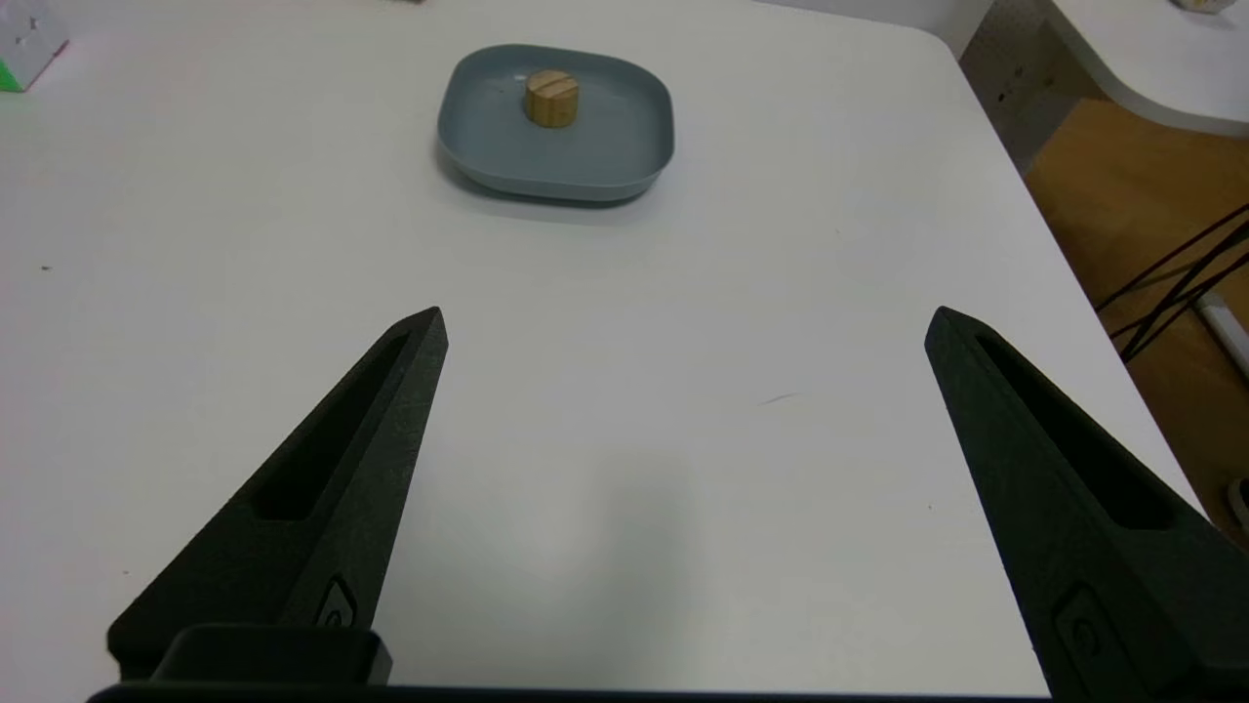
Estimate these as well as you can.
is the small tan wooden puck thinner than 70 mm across Yep.
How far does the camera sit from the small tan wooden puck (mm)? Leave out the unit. 381
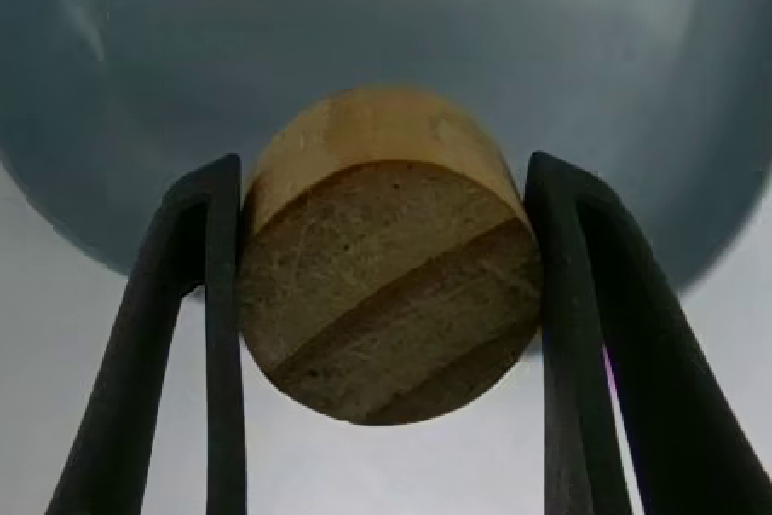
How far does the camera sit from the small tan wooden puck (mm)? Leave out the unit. 111
